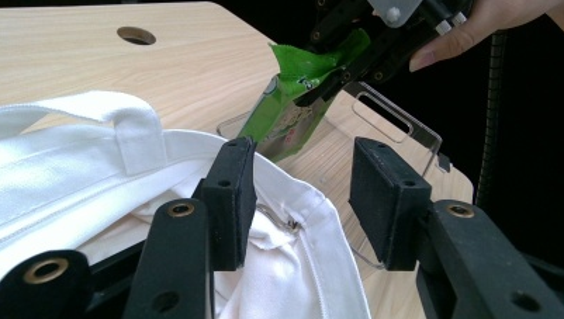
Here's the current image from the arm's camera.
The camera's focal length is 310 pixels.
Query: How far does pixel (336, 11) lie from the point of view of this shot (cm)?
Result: 20.6cm
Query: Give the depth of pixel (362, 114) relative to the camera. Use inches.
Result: 19.9in
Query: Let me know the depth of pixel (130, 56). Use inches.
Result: 15.2in
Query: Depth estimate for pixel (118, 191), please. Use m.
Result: 0.179m
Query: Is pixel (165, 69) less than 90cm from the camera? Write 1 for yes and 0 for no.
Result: 1
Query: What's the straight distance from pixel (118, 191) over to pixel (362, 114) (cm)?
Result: 41.0cm
